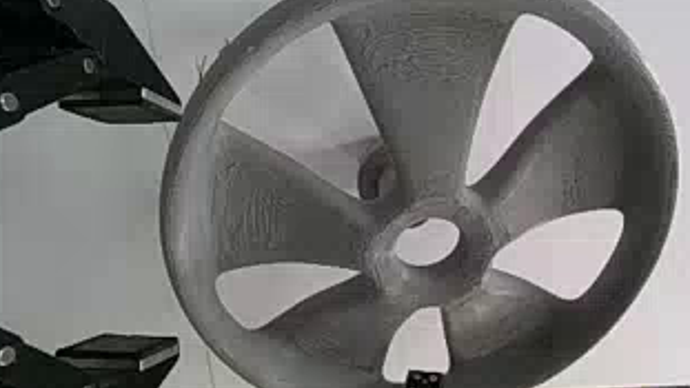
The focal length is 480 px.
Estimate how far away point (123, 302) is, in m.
0.472
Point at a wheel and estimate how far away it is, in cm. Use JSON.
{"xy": [424, 80], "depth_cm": 23.1}
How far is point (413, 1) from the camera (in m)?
0.207
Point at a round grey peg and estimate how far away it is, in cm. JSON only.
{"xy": [373, 171], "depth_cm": 35.4}
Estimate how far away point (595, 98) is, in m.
0.260
